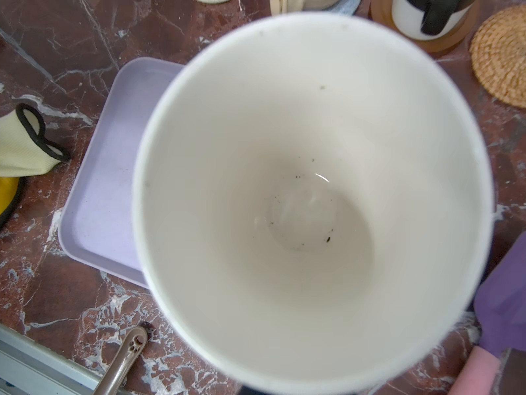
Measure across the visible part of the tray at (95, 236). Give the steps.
True size: about 22.3 cm
Edges: (100, 269), (135, 59)
Size in the image = sqrt((135 - 100)^2 + (269 - 59)^2) = 213 px
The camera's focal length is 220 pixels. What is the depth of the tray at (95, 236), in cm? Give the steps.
Distance from the camera = focal length * true size / size in the image = 220 * 22.3 / 213 = 23.0 cm
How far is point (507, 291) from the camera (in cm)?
18.4
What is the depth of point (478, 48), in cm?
22.9
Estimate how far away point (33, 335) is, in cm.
23.8
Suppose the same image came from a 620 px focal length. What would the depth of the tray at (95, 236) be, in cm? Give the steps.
Distance from the camera = focal length * true size / size in the image = 620 * 22.3 / 213 = 64.9 cm
